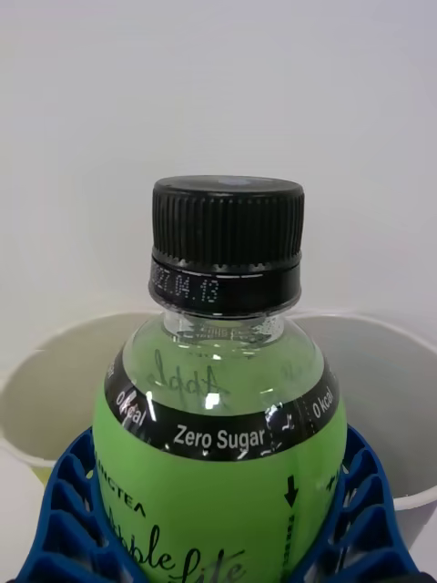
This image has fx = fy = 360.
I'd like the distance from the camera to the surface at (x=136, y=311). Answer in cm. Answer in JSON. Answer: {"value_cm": 42.6}
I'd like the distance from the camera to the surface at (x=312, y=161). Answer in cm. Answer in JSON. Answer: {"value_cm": 31.1}
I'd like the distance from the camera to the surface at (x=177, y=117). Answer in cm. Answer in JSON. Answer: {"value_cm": 31.7}
